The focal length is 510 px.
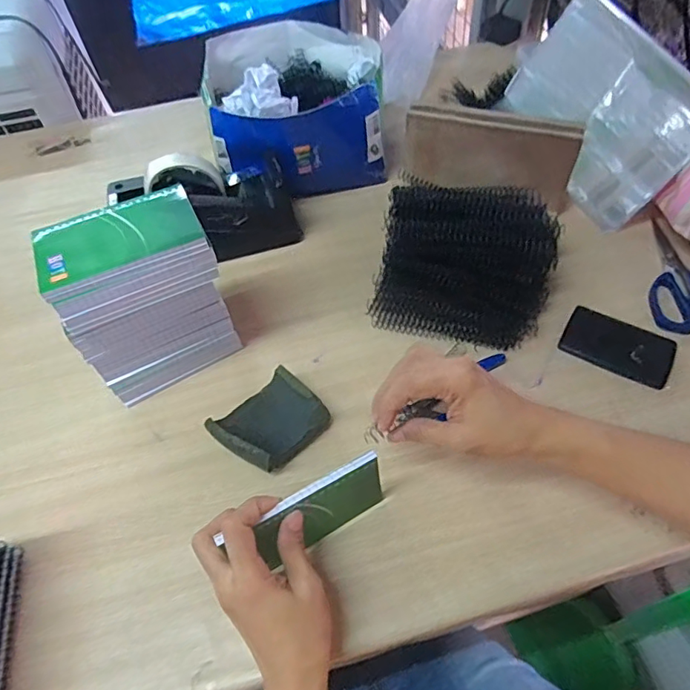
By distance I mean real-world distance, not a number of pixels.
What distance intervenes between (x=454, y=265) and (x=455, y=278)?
0.013 metres

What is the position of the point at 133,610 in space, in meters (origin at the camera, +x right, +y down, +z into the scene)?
(-0.171, 0.215, 0.416)

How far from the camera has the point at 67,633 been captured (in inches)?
16.24

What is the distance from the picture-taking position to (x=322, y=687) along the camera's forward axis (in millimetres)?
338

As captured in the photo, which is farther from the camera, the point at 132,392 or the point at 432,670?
the point at 432,670

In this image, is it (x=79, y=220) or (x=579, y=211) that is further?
(x=579, y=211)

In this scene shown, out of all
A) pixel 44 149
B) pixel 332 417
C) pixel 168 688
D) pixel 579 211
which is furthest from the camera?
pixel 44 149

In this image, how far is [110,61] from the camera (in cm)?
223.6

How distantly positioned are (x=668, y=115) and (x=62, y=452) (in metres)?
0.731

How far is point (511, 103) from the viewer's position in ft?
2.420

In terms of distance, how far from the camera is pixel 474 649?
58.7 centimetres

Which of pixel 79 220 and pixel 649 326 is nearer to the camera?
pixel 79 220

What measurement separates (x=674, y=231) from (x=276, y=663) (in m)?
0.624

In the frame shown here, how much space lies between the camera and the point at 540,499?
0.444 metres

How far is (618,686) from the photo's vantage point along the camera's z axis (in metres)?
1.111

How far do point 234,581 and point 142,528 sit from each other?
0.145m

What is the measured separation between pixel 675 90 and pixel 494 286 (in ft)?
1.004

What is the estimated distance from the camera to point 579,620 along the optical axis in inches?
46.00

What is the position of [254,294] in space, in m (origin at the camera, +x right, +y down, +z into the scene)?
(-0.106, -0.059, 0.604)

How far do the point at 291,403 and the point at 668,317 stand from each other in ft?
1.342

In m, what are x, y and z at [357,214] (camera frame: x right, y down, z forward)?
(0.017, -0.169, 0.669)

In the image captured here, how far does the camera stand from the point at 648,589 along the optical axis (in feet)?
3.269

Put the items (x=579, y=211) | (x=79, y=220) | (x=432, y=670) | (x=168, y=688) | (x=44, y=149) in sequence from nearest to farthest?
1. (x=168, y=688)
2. (x=79, y=220)
3. (x=432, y=670)
4. (x=579, y=211)
5. (x=44, y=149)
